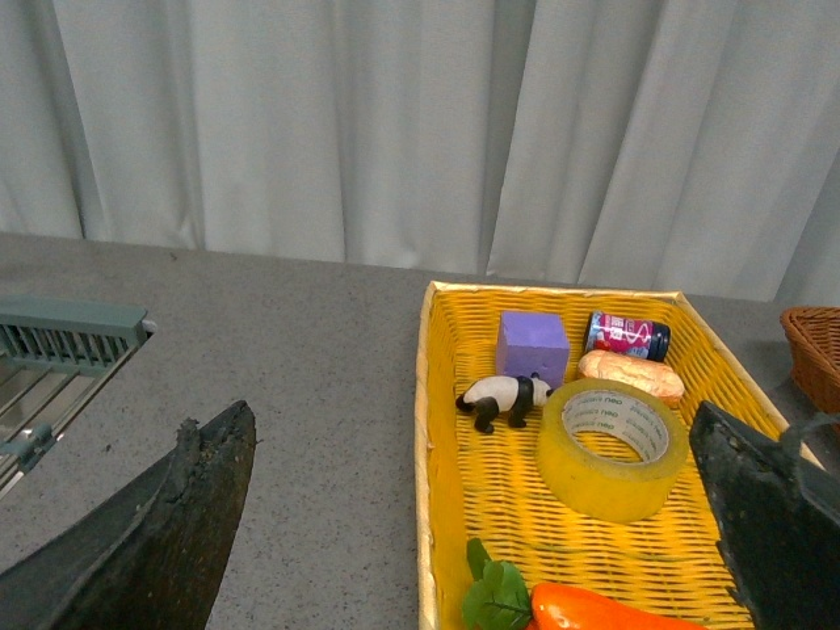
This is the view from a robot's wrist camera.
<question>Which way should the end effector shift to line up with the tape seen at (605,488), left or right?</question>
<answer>Right, judging by the image.</answer>
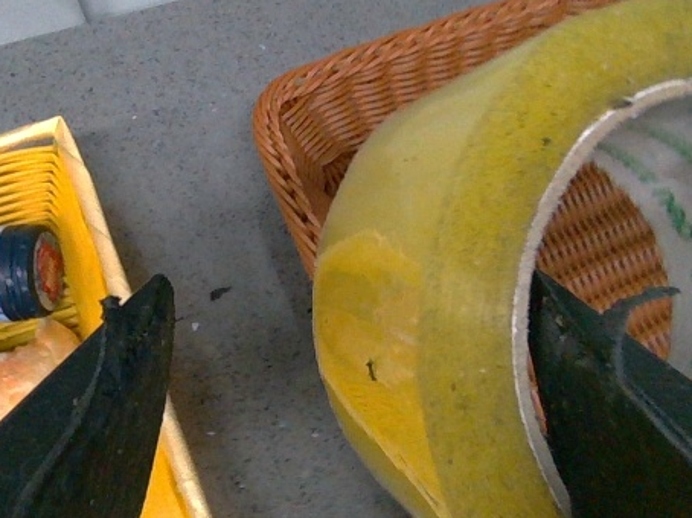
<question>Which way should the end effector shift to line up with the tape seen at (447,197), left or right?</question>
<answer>Right, judging by the image.</answer>
